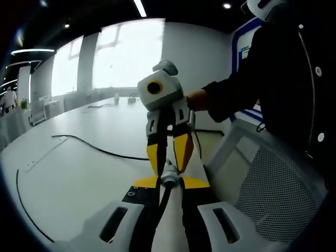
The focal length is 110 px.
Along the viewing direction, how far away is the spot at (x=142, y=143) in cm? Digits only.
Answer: 41.1
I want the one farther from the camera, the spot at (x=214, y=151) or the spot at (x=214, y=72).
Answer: spot at (x=214, y=72)
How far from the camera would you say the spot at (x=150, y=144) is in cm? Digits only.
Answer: 17.0
